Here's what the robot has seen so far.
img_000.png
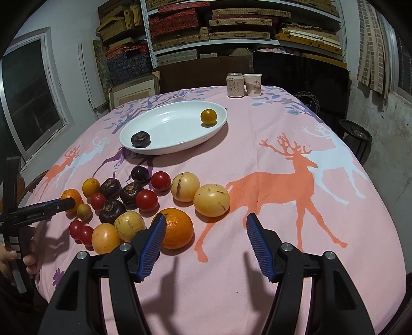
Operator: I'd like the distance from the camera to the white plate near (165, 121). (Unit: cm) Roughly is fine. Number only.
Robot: 41
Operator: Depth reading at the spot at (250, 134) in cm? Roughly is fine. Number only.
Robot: 32
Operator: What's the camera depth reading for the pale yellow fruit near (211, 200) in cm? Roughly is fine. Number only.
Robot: 17
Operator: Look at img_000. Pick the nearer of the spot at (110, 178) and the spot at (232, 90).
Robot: spot at (110, 178)
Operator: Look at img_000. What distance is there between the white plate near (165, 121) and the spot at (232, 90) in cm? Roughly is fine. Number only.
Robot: 28
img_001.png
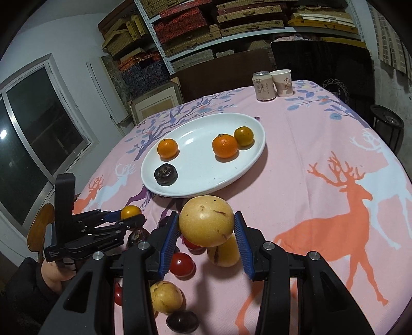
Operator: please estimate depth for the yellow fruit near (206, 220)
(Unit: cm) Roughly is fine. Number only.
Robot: 11
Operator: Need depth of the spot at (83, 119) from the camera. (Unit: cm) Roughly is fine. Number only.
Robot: 109
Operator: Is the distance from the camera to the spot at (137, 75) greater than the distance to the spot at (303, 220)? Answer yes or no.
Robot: Yes.
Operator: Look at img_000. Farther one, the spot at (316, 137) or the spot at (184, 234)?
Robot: spot at (316, 137)
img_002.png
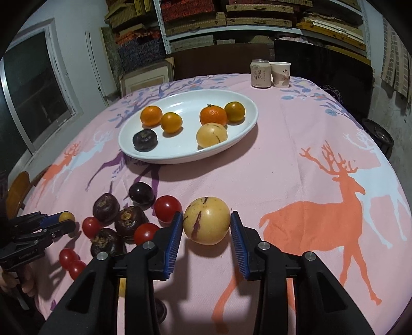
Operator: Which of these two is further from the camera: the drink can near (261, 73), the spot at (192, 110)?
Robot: drink can near (261, 73)
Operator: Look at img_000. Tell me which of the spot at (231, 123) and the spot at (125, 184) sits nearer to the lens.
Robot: spot at (125, 184)
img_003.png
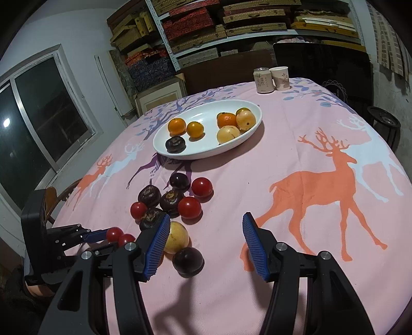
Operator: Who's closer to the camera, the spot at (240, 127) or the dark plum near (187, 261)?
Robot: dark plum near (187, 261)
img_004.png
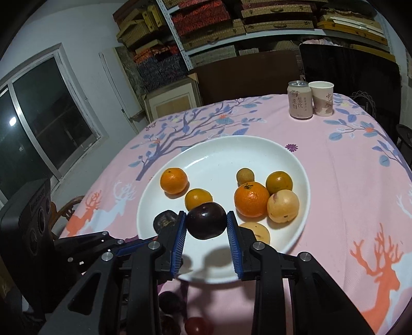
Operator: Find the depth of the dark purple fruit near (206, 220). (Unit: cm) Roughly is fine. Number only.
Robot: 11
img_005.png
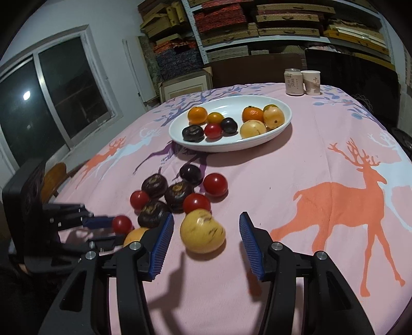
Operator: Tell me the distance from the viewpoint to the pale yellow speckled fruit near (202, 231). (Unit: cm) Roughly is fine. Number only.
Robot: 12
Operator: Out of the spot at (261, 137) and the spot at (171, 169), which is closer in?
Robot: spot at (261, 137)
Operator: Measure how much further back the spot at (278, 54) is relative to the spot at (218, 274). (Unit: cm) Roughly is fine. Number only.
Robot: 80
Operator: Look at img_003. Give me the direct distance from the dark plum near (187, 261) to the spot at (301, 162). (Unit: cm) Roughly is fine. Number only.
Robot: 20
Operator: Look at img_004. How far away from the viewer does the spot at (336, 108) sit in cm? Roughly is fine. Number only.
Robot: 31
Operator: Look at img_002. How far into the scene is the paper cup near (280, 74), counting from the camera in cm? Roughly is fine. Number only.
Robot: 38
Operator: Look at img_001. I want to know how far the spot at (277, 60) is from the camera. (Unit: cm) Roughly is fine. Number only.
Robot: 88
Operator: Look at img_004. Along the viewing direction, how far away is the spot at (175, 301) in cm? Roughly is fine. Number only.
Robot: 13
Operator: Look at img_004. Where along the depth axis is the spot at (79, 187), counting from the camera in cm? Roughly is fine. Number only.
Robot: 102
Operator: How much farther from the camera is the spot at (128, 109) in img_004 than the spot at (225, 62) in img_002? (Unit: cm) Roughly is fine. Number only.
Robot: 31
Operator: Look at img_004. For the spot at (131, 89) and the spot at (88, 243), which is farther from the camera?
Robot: spot at (131, 89)
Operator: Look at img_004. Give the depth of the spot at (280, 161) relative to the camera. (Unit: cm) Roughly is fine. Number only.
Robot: 23
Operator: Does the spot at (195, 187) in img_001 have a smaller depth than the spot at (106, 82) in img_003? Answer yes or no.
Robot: Yes.
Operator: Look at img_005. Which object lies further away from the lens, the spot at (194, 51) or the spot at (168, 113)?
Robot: spot at (194, 51)
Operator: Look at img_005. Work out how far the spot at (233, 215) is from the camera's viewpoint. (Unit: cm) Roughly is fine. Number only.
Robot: 17
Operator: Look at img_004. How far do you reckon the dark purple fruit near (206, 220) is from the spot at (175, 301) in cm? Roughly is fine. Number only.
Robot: 12
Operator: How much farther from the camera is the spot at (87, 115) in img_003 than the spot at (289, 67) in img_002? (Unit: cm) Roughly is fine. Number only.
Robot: 78
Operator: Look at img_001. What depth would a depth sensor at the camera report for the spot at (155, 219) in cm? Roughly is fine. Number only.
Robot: 25
